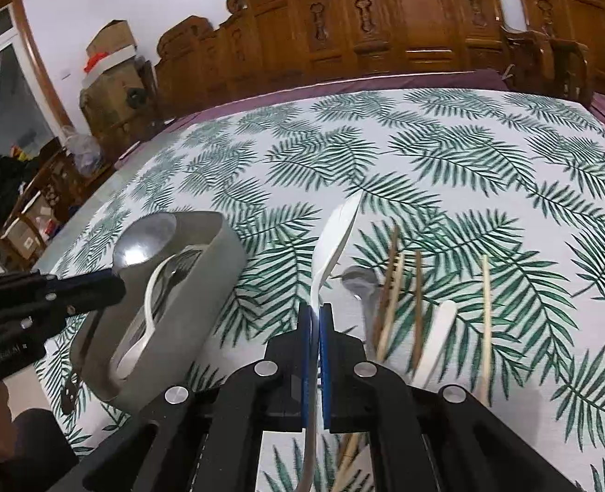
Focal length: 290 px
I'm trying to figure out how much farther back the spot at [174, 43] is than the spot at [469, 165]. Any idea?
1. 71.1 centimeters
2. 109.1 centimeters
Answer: 2.
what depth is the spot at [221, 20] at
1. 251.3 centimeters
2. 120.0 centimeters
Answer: 2.
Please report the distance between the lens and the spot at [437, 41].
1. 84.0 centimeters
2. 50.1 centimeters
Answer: 1.
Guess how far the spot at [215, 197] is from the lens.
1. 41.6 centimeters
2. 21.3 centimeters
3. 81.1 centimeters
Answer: 1.
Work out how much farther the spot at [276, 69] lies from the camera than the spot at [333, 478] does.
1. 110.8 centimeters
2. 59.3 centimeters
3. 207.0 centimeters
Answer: 1.
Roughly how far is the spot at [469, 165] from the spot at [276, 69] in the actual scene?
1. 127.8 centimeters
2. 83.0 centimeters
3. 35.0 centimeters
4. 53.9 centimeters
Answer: 1.
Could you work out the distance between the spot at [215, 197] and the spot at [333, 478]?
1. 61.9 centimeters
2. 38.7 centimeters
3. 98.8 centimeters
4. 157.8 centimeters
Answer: 2.
